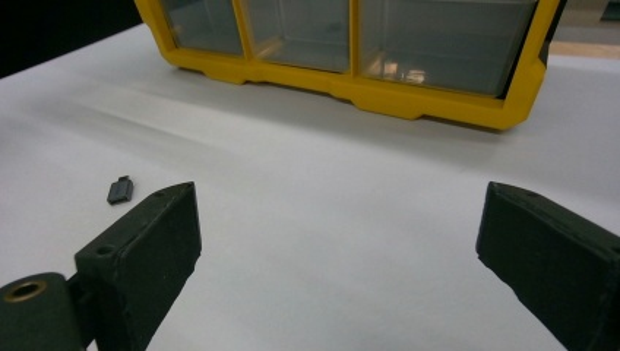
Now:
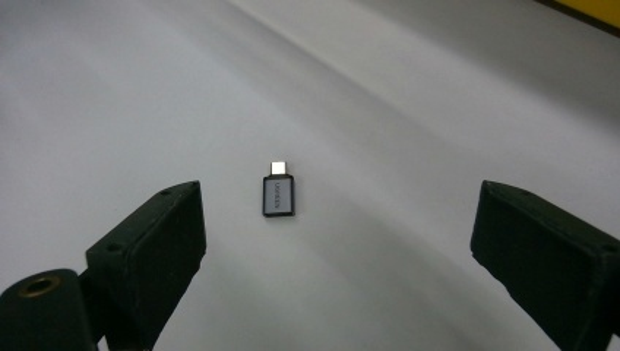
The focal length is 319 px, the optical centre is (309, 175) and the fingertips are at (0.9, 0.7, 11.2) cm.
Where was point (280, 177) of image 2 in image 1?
[121, 180]
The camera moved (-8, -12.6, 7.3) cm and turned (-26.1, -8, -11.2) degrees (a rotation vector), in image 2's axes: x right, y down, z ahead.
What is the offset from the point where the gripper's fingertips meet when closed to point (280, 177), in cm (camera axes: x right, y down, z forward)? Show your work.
Same point in image 1: (121, 180)
Lens distortion: small
With the camera's turn undone = (121, 180) rotated by (26.1, 8, 11.2) degrees = (175, -6)
Shift in y = -6 - 177 = -183 px
Pixels from centre = -6 - 175 = -181 px
Depth = (focal length * move down - pixels from centre * move ahead) / shift = (319 * (-12.6) - (-181) * 7.3) / (-183) = (-4019.4 - (-1321.3)) / (-183) = -2698.1 / (-183) = 14.7 cm
Right of the camera = (x - centre x) * depth / focal length = (280 - 309) * 14.7 / 319 = -1.3 cm
Down from the camera = (y - centre y) * depth / focal length = (177 - 175) * 14.7 / 319 = 0.1 cm
From the fingertips = (right, down, depth) - fingertips = (-1.3, 0.1, 14.7) - (0.9, 0.7, 11.2) = (-2.2, -0.6, 3.5) cm
Between the fingers? no
